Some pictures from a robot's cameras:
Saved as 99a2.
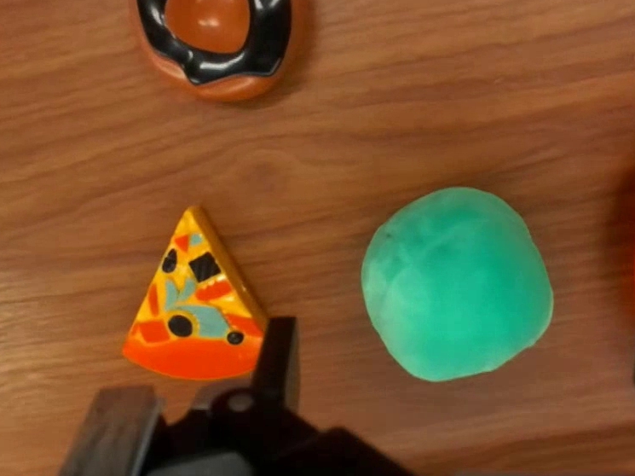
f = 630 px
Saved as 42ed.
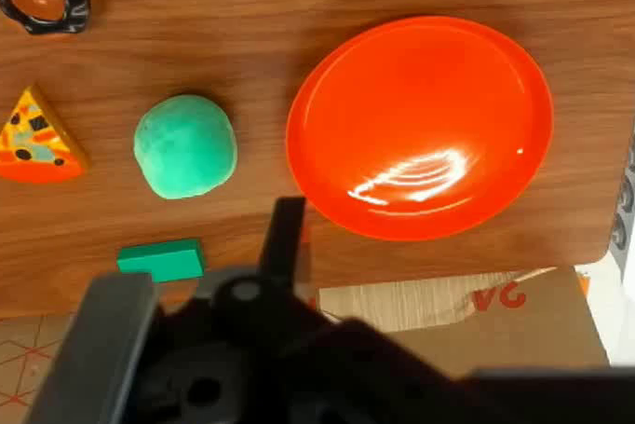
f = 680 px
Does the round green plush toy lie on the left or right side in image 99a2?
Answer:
right
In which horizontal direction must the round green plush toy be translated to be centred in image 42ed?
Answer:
right
